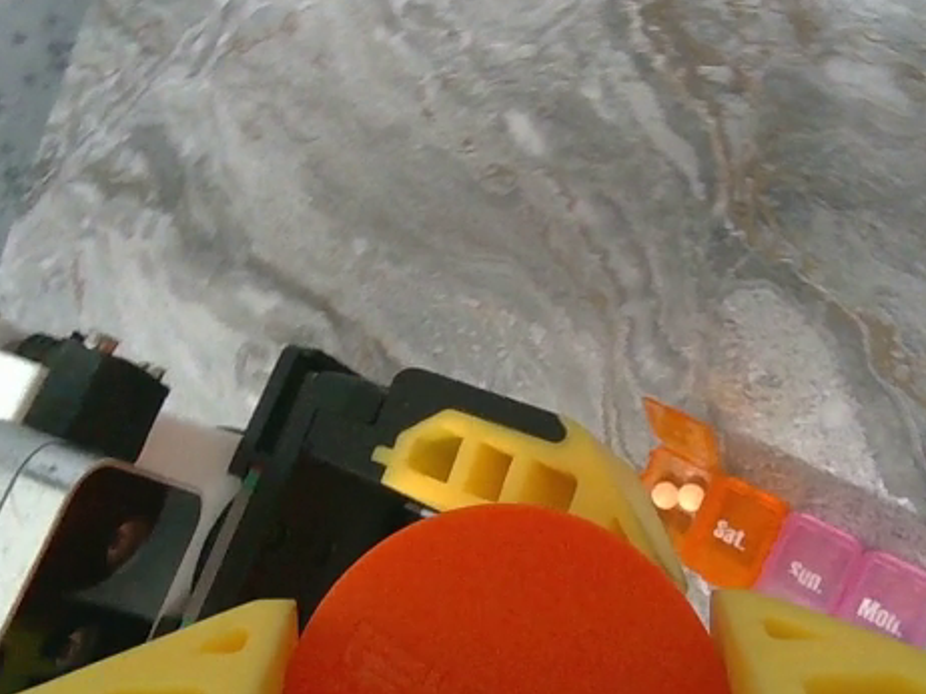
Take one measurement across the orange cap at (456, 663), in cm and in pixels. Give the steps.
Real size ≈ 4.5 cm
Endpoints: (291, 663), (720, 663)
Size in pixels = 720 − 291 = 429 px
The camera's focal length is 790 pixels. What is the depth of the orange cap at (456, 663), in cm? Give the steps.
Distance from the camera = focal length × real size / size in pixels = 790 × 4.5 / 429 = 8.3 cm
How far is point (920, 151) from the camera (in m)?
0.305
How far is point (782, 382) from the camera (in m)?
0.319
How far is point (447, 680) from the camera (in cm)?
8.2
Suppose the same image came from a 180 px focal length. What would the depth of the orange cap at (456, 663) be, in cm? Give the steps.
Distance from the camera = focal length × real size / size in pixels = 180 × 4.5 / 429 = 1.9 cm
